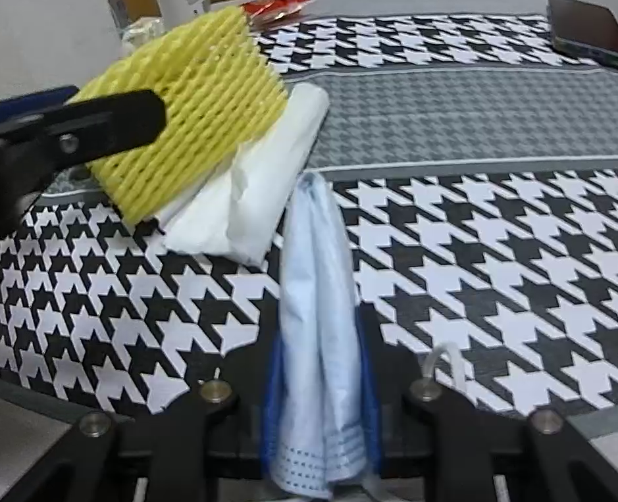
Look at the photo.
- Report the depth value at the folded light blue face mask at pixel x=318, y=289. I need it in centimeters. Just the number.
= 10.6
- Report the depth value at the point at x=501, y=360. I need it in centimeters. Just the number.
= 12.0
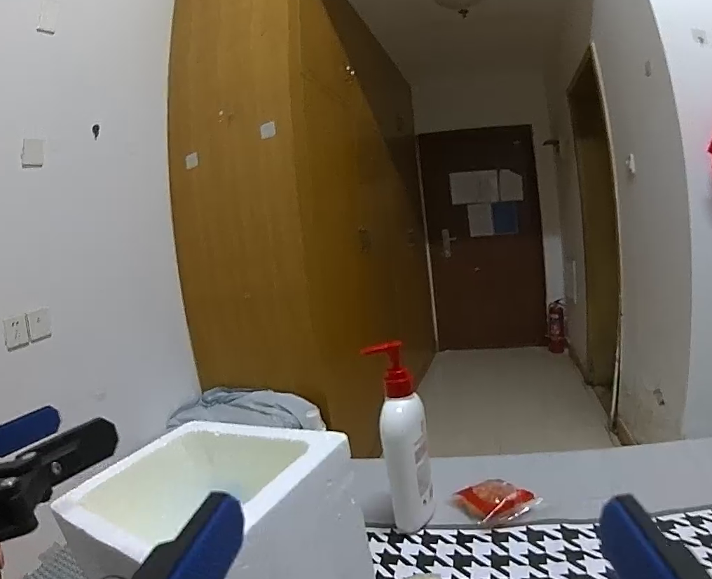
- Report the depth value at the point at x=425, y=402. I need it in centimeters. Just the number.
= 277.6
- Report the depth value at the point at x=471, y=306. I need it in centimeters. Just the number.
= 387.4
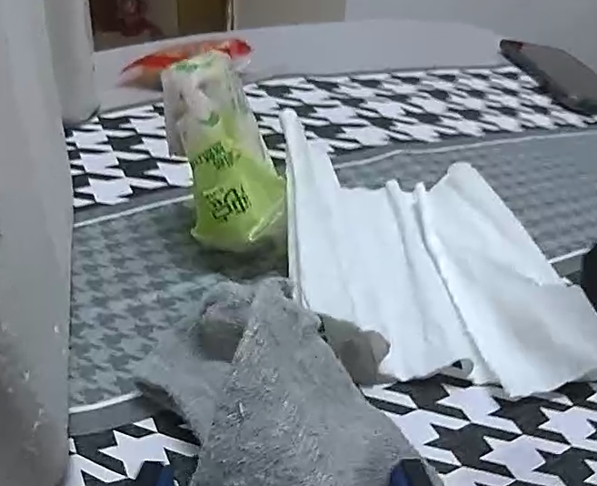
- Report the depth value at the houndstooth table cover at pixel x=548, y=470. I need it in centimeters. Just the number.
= 14.2
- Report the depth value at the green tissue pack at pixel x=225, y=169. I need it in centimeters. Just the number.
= 19.8
